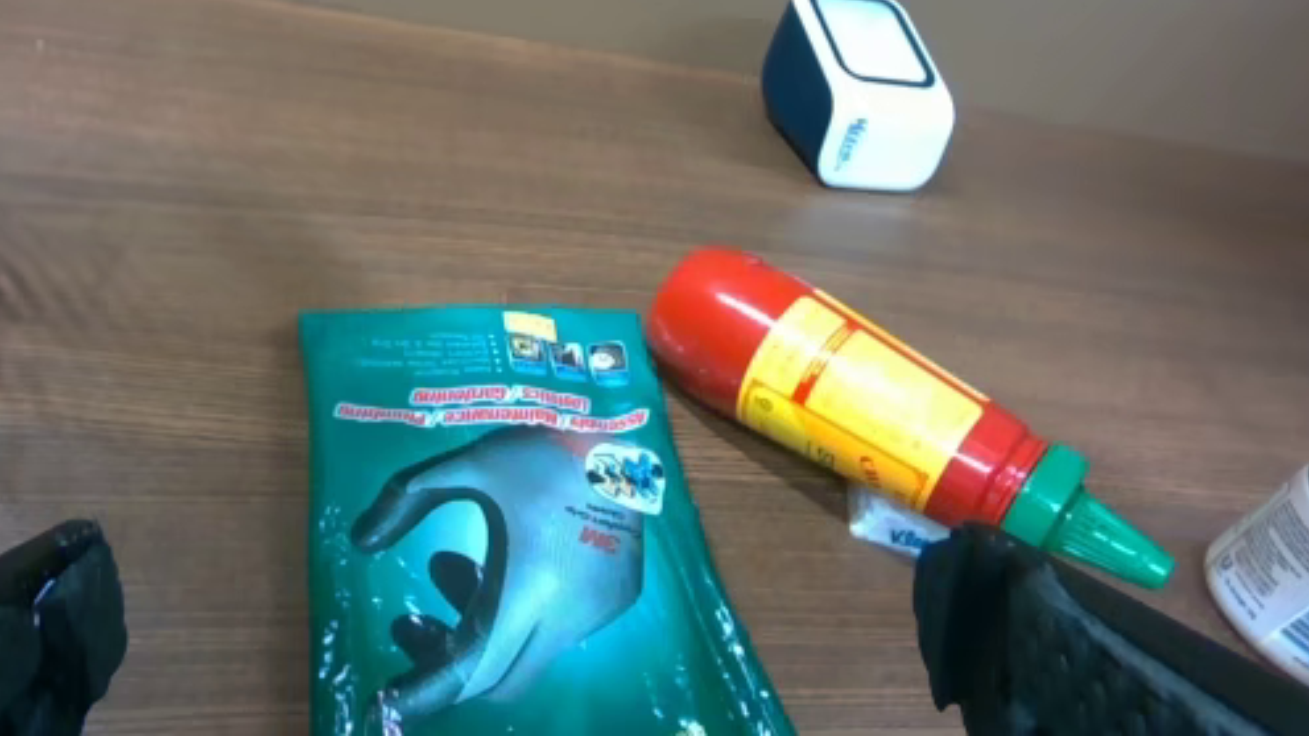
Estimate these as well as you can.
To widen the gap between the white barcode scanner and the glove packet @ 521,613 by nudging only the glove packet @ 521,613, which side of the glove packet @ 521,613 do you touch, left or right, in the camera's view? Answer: right
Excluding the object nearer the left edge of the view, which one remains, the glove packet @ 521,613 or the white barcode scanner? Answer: the white barcode scanner
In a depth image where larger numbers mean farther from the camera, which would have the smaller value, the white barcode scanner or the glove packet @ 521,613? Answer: the glove packet
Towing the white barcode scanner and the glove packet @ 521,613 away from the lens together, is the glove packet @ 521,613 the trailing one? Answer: yes
